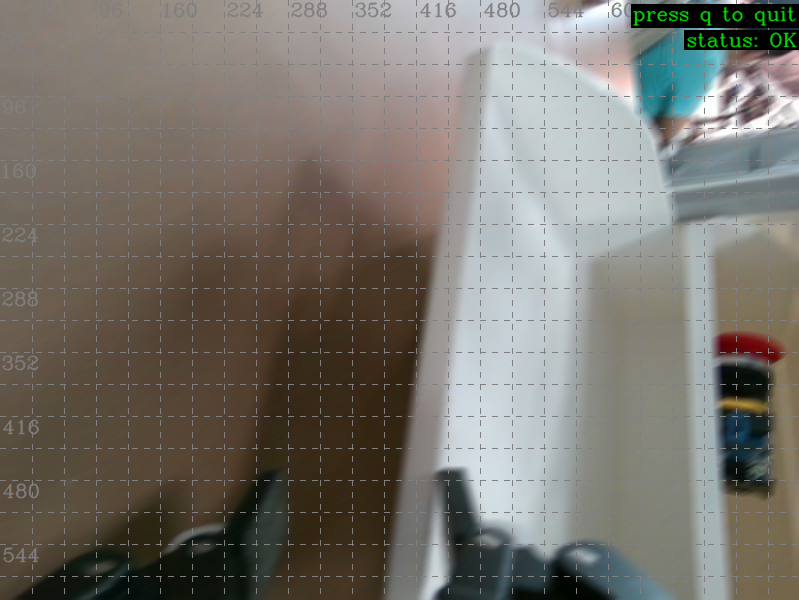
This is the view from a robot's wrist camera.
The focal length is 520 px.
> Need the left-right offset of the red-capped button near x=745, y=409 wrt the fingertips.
right: 7.2 inches
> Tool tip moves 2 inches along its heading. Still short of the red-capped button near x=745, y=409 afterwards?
yes
